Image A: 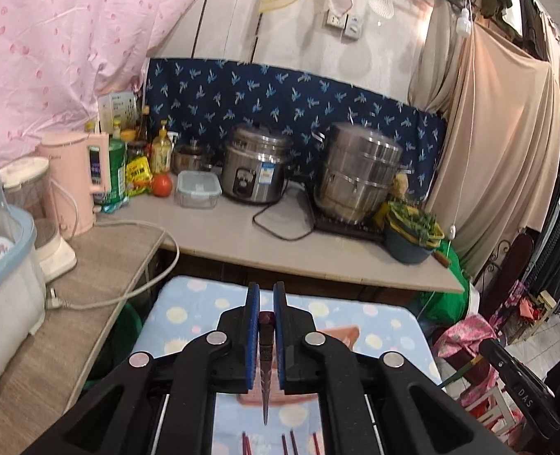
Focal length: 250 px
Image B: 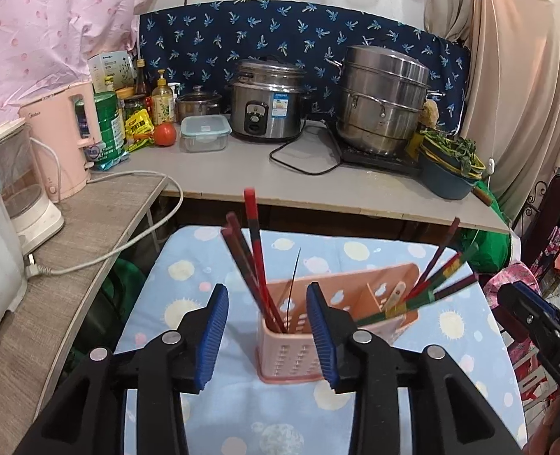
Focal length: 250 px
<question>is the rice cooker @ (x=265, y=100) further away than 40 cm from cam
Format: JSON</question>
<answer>{"result": true}</answer>
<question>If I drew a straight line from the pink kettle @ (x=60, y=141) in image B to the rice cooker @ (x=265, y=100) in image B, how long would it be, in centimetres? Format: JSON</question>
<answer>{"result_cm": 56.7}</answer>
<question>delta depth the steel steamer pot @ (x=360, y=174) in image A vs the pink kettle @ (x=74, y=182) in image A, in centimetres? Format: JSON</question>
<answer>{"result_cm": 33.5}</answer>
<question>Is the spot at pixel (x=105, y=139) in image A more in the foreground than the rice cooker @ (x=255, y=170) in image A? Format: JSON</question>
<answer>{"result": true}</answer>
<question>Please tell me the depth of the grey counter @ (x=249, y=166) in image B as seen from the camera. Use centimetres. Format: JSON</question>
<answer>{"result_cm": 65.4}</answer>
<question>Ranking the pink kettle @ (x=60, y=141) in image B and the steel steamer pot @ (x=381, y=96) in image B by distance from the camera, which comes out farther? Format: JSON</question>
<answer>{"result": "steel steamer pot"}</answer>
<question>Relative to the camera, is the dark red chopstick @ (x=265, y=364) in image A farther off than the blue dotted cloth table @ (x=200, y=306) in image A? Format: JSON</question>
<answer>{"result": false}</answer>
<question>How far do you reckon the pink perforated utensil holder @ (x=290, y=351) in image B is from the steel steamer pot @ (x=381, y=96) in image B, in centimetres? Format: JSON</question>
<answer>{"result_cm": 66.5}</answer>
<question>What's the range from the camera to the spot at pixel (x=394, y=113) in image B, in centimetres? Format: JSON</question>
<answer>{"result_cm": 60.7}</answer>
